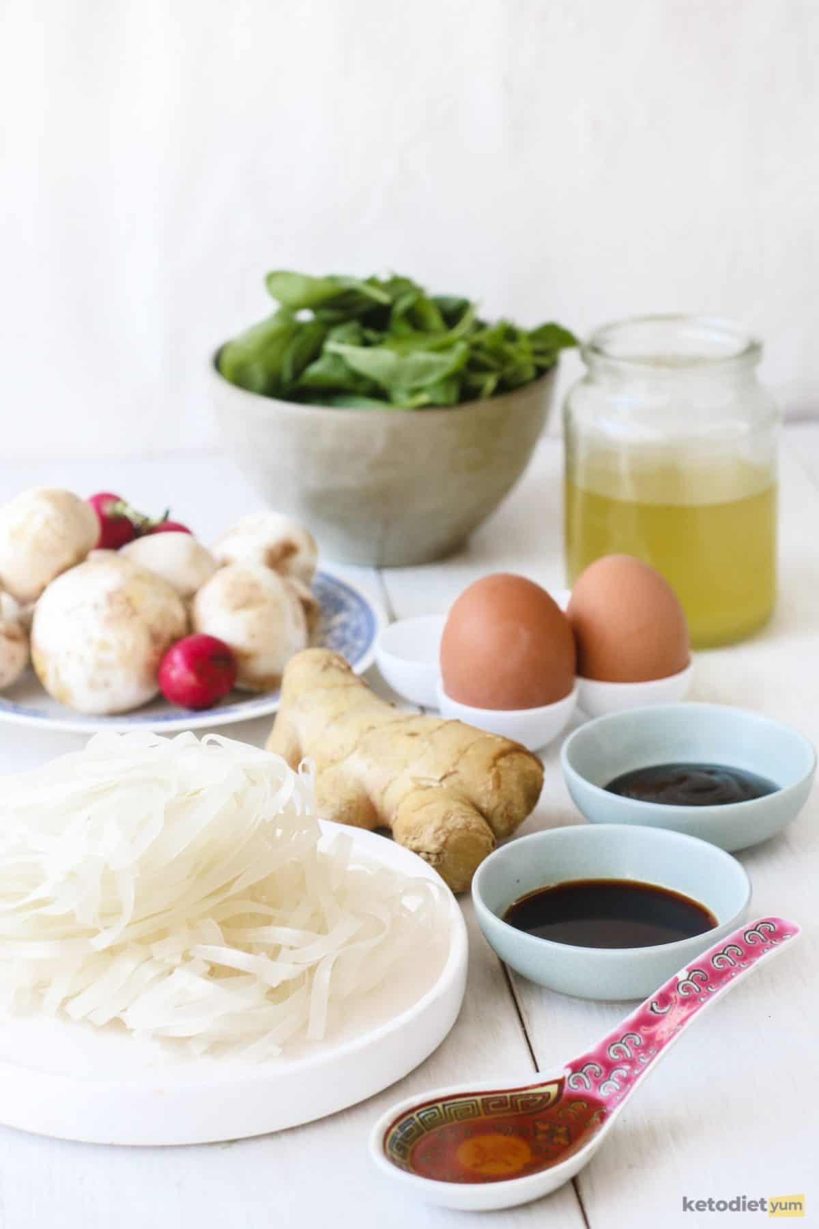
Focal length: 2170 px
The image puts the pink ceramic spoon at a depth of 22.2 in.
The physical width of the glass jar comes out to 3.2 in.
The range from the camera to the glass jar is 31.4 in.
